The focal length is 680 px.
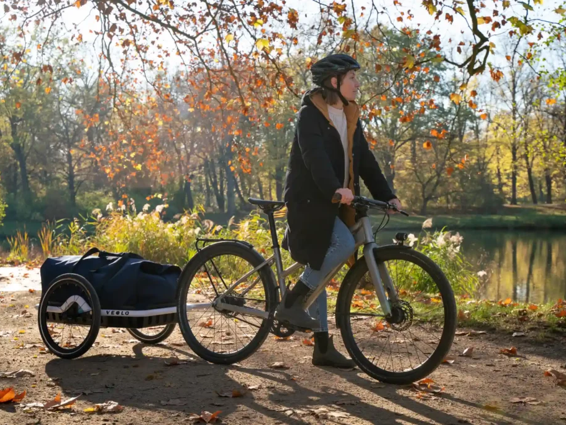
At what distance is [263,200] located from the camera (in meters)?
4.47

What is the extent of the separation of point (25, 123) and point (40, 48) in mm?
37903

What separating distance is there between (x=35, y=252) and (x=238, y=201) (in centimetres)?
3844

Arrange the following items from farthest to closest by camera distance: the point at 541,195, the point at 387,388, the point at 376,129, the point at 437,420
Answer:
the point at 541,195, the point at 376,129, the point at 387,388, the point at 437,420

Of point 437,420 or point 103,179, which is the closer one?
point 437,420

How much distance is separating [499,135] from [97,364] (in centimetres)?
4542

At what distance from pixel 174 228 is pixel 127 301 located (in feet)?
26.9

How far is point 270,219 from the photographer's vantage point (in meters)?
4.57

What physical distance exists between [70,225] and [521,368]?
1158 centimetres

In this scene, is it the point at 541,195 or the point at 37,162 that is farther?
the point at 541,195

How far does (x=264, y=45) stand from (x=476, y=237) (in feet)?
90.5

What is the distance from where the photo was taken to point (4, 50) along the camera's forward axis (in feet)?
35.0

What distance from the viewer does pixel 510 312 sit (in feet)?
21.3

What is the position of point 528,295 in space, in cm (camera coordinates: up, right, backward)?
(-178, 526, -1465)

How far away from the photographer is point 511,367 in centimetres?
472

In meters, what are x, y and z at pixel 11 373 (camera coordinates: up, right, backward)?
(-1.03, -1.74, -4.38)

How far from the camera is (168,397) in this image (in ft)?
12.5

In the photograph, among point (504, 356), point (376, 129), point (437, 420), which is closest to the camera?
point (437, 420)

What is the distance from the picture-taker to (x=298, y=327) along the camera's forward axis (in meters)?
4.29

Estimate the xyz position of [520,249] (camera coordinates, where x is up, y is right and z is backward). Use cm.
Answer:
(-144, 914, -2633)

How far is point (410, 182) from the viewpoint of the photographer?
4661 centimetres

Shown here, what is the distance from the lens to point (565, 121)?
29.0 meters

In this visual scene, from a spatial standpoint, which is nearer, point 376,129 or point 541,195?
point 376,129
